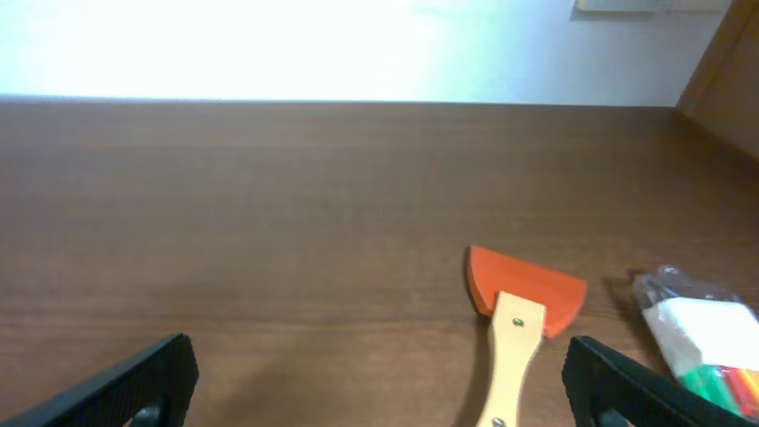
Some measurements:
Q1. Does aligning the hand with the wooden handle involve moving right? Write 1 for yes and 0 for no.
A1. 1

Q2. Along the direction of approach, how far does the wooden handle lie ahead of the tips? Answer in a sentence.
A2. Measured along the approach axis, the fingertips are short of the wooden handle by 15.2 centimeters.

